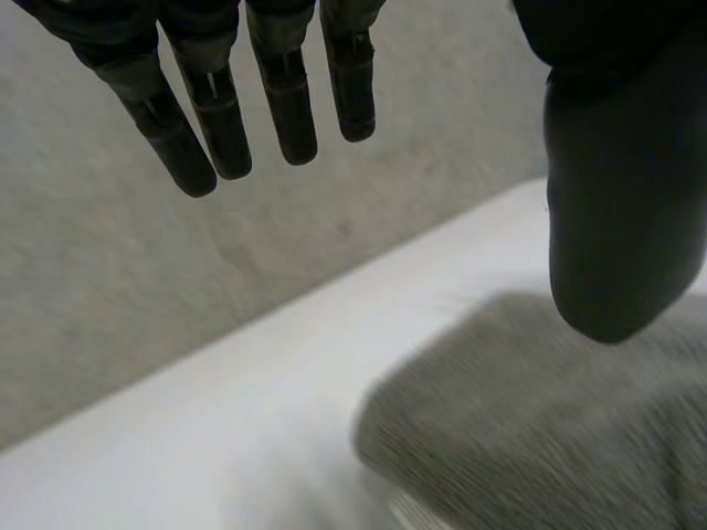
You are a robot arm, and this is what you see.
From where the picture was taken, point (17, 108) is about 516 mm away.
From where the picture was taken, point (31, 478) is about 444 mm away.
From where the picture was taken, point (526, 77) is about 887 mm away.
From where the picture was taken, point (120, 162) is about 571 mm away.
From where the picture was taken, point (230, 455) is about 361 mm away.
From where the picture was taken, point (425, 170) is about 795 mm away.
